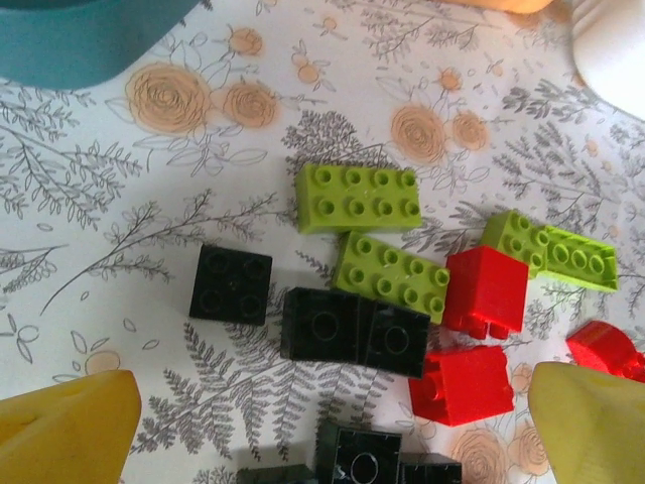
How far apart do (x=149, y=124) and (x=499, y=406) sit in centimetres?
21.7

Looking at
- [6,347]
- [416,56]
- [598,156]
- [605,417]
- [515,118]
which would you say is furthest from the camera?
[598,156]

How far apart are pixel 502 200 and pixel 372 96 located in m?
0.110

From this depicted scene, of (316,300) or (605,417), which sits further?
(316,300)

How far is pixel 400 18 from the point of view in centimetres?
26.6

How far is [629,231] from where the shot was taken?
29.9 cm

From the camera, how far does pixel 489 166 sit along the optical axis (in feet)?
0.863

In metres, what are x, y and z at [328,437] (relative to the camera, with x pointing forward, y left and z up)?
(0.174, -0.001, -0.087)

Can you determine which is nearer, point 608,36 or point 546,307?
point 546,307

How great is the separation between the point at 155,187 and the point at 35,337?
7.9 cm

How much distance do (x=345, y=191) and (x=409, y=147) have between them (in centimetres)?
7.1

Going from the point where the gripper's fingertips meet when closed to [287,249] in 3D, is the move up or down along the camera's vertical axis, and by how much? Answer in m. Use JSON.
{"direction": "up", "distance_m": 0.031}

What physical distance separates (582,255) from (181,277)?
0.249 meters

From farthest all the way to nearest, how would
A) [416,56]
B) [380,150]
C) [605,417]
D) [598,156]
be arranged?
[598,156]
[416,56]
[380,150]
[605,417]

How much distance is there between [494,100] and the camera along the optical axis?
0.918ft

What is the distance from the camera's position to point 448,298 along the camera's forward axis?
21.7 cm

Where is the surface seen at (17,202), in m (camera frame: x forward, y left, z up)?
(0.164, 0.130, 0.017)

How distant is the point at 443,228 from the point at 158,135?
166mm

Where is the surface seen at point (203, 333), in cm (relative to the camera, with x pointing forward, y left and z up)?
(17.8, 5.6, -4.1)

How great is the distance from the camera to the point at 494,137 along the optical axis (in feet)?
0.889

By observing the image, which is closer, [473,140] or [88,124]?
[88,124]

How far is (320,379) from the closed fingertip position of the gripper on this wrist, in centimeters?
10.3

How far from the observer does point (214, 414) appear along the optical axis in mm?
172

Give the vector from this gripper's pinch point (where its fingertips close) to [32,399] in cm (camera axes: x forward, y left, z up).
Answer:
(-1.7, 6.0, 0.3)

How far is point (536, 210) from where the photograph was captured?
27.0cm

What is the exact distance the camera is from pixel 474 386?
184mm

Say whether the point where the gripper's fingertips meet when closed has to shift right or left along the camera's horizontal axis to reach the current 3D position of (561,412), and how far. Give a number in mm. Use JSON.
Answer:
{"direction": "right", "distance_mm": 48}
